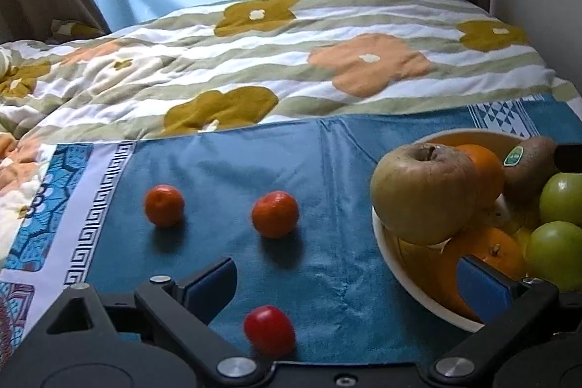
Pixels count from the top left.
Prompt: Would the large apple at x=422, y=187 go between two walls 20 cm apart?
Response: yes

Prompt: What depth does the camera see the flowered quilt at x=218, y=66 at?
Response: about 88.2 cm

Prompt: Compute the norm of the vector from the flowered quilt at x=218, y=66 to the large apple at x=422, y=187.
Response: about 81.4 cm

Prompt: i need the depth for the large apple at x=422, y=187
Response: about 21.9 cm

